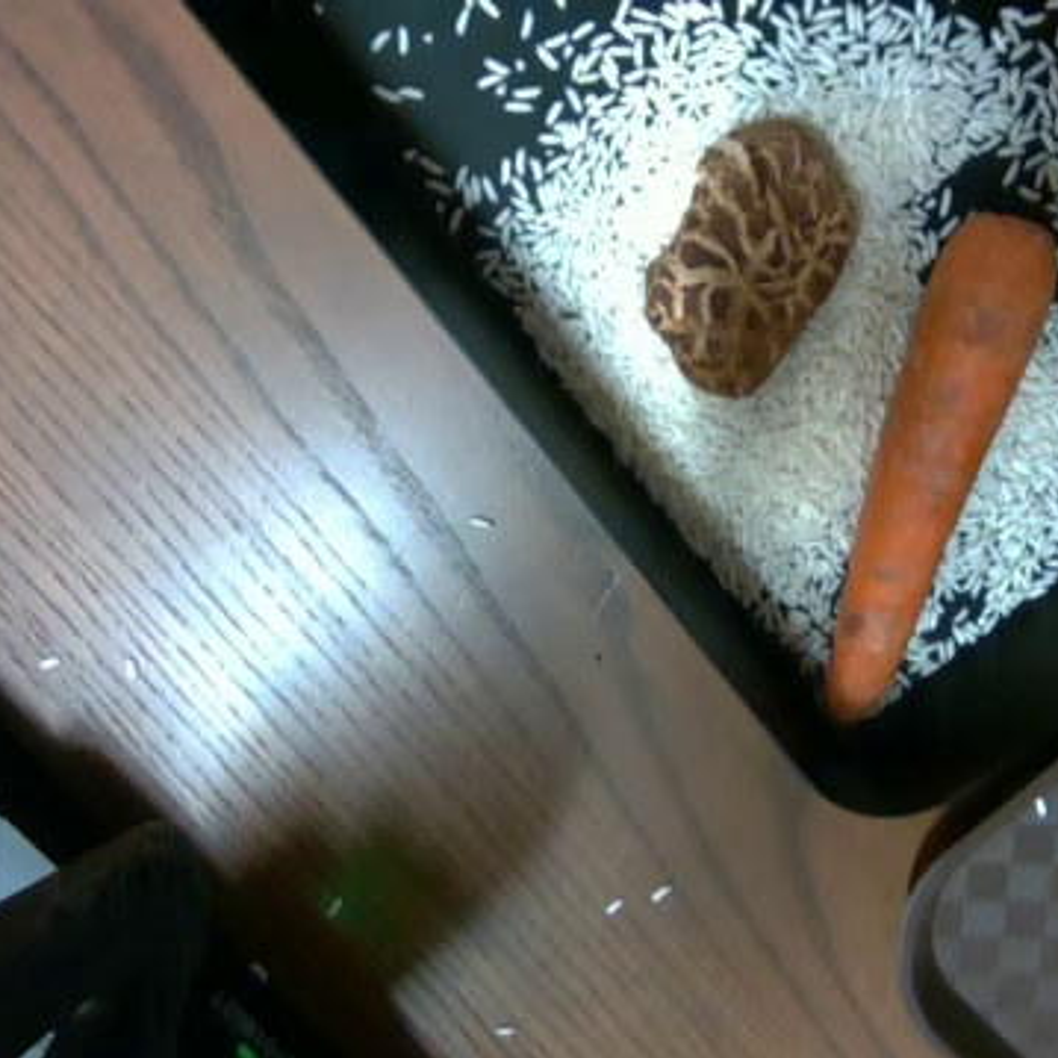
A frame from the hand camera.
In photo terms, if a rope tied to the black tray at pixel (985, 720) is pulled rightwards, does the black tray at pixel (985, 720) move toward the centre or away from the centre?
away from the centre
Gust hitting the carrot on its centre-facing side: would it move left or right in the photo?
right
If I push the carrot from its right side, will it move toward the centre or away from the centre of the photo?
toward the centre
